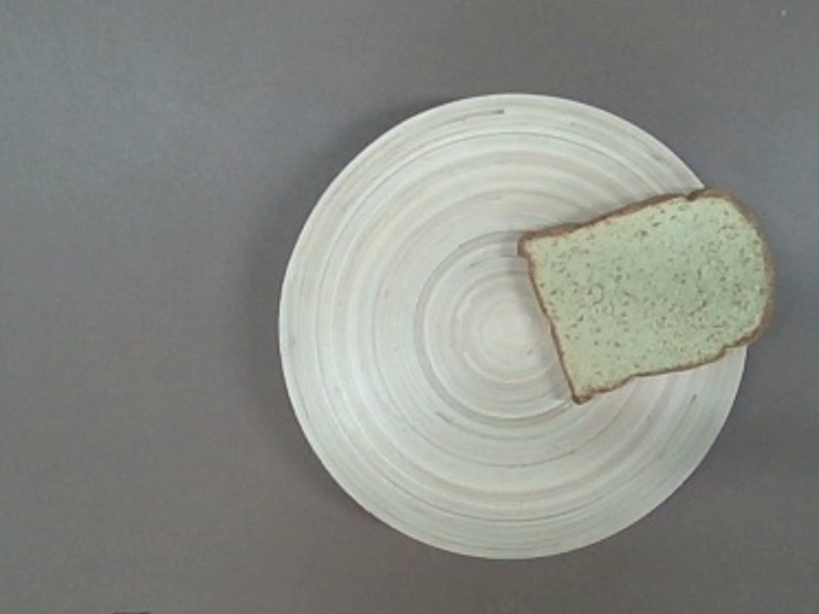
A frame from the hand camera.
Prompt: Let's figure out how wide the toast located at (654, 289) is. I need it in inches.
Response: 5.6 inches.

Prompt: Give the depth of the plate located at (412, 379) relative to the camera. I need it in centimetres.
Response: 57.3 centimetres.

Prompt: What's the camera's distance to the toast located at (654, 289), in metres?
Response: 0.538 metres.

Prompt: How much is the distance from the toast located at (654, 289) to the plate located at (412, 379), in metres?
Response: 0.169 metres.

